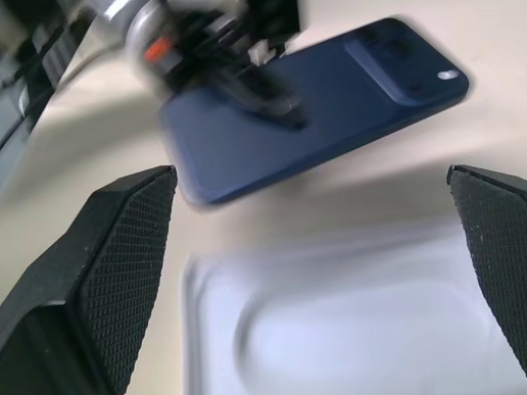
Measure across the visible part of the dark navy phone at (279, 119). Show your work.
Real span ≈ 15.1 cm
Edge pixels: (175, 158), (446, 58)
Span in pixels = √((446 − 175)² + (158 − 58)²) = 289 px
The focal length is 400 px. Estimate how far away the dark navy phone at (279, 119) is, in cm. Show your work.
Distance from the camera = focal length × real span ÷ span in pixels = 400 × 15.1 ÷ 289 = 20.9 cm
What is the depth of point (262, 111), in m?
0.20
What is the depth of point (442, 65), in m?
0.21
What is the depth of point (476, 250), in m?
0.09
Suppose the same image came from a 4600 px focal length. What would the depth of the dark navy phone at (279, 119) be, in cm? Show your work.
Distance from the camera = focal length × real span ÷ span in pixels = 4600 × 15.1 ÷ 289 = 240.3 cm
